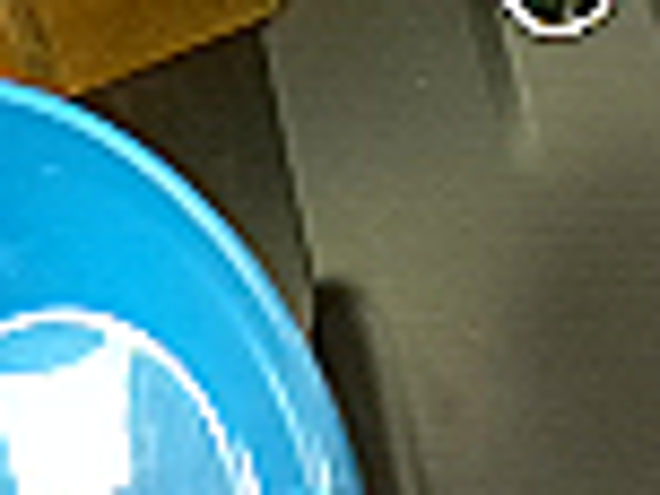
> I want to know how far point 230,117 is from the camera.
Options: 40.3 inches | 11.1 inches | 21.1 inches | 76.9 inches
21.1 inches
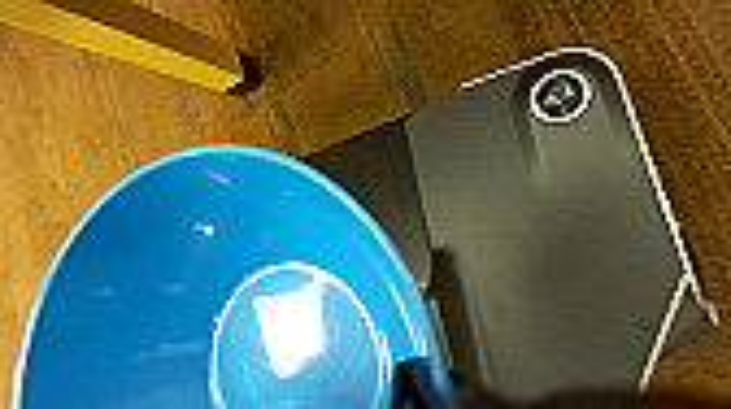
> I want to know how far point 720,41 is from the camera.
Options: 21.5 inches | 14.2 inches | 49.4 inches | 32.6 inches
21.5 inches
